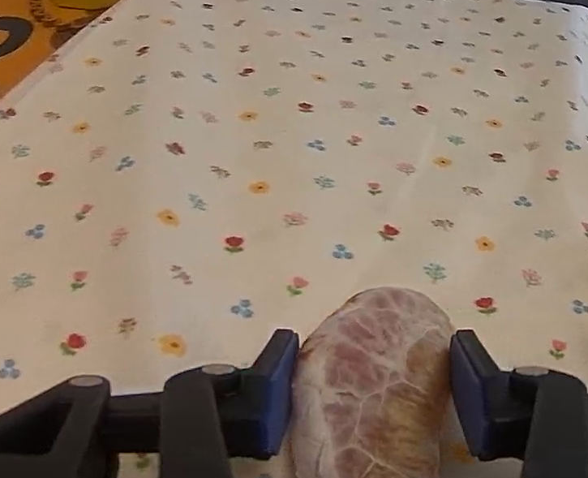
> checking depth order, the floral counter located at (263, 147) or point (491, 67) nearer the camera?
The floral counter located at (263, 147) is in front.
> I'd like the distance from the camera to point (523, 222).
The depth is 22.5 centimetres.
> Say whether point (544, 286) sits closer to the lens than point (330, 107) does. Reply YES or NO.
YES.
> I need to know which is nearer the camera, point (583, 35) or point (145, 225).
That would be point (145, 225).
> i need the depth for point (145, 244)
Roughly 18.8 centimetres.
